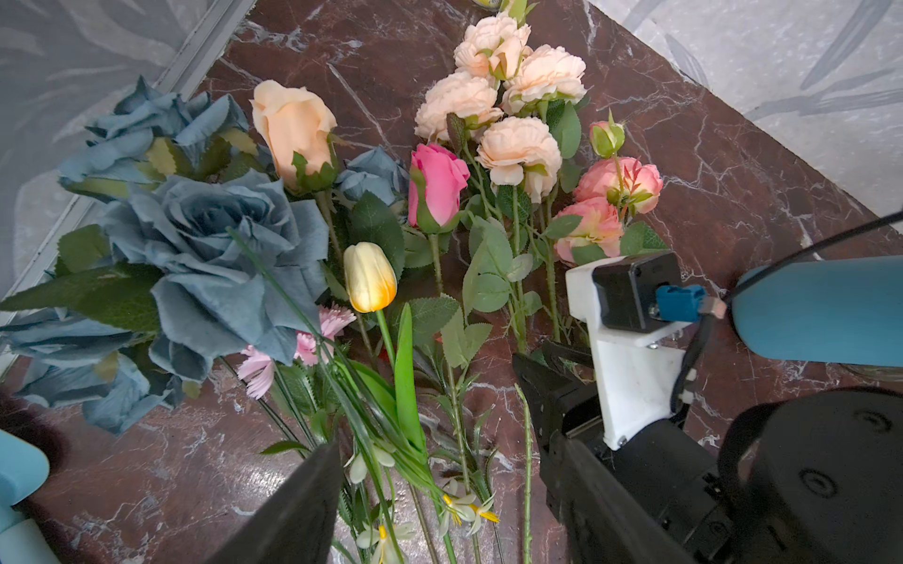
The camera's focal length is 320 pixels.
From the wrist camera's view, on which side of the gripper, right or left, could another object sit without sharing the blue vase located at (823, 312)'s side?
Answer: left
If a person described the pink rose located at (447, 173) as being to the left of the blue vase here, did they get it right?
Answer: yes
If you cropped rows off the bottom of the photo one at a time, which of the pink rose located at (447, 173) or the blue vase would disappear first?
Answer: the blue vase
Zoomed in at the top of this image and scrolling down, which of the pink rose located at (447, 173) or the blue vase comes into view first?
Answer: the pink rose
